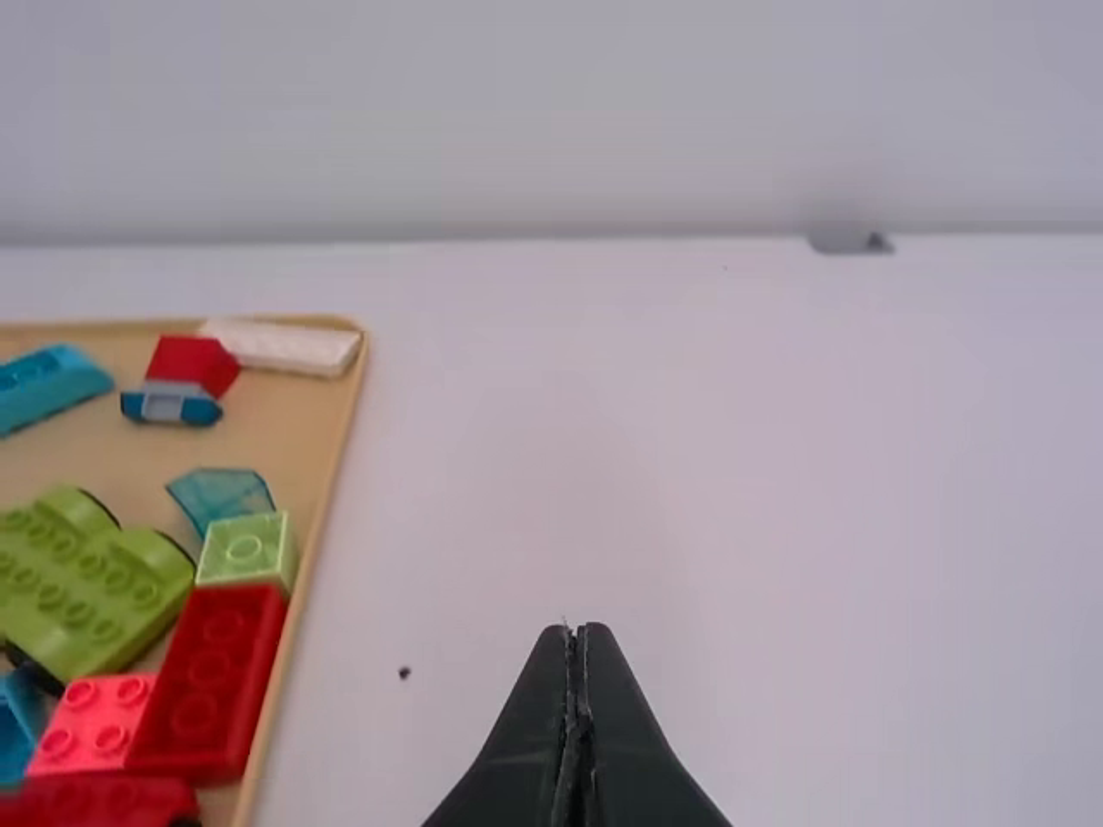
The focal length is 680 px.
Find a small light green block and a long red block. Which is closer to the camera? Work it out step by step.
Small light green block: pixel (247, 550), depth ≈ 27.0 cm
Long red block: pixel (62, 800), depth ≈ 19.5 cm
Comparison: 19.5 < 27.0
Answer: long red block
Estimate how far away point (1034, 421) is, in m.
0.369
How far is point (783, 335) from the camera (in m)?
0.429
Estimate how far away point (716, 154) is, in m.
0.519
